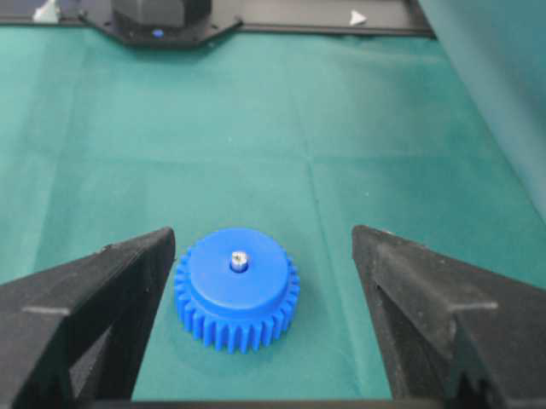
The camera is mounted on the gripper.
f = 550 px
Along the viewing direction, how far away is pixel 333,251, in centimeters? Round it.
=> 45 centimeters.
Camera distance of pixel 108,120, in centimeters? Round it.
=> 54 centimeters.
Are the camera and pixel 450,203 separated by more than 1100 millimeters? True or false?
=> False.
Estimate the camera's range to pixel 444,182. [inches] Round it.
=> 20 inches.
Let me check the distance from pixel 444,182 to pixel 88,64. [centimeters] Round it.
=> 39 centimeters.
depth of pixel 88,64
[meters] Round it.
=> 0.60 meters.
